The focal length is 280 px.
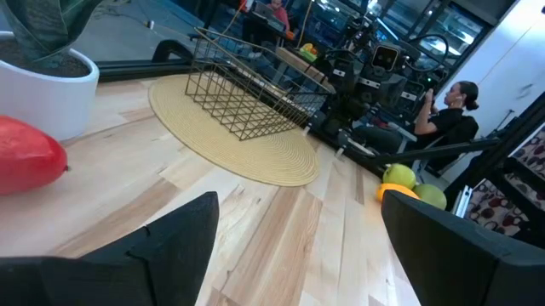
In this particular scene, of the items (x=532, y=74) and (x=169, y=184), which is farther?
(x=532, y=74)

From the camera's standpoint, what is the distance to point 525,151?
1.66m

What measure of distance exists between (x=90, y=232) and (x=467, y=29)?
183.76 inches

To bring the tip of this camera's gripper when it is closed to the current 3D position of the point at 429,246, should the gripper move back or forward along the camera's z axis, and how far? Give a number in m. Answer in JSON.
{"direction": "back", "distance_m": 0.032}

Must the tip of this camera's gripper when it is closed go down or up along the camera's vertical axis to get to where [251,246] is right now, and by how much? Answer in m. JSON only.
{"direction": "down", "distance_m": 0.085}

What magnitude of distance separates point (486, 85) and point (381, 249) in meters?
4.15

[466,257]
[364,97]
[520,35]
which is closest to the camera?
[466,257]

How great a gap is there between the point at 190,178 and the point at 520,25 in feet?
15.01

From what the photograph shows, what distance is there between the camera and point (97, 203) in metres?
0.26

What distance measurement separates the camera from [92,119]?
0.35 meters

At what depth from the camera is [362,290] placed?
0.35 meters

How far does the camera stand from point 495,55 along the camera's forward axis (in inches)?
136.33

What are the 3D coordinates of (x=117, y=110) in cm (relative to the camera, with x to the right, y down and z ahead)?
(-22.6, -6.5, 39.3)

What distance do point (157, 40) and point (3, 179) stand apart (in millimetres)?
4057

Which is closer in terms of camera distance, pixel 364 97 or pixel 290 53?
pixel 364 97

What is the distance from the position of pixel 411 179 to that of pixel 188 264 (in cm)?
69.1

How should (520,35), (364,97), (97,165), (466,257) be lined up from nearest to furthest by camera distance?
(466,257) < (97,165) < (364,97) < (520,35)

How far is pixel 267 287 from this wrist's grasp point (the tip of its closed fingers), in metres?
0.21

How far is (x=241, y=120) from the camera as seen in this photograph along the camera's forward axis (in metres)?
0.58

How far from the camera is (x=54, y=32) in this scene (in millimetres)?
244

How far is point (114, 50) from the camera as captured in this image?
2.76 metres

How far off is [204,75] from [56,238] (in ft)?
1.79

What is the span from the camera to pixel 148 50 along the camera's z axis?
3.24 m

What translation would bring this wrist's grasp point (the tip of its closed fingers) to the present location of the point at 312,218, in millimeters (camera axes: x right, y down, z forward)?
(49, 77, 317)

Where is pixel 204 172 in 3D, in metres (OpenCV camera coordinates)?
(-0.097, 0.023, 0.383)

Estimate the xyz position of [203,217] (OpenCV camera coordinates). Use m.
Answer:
(-0.023, 0.020, 0.089)

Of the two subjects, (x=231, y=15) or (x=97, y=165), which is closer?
(x=97, y=165)
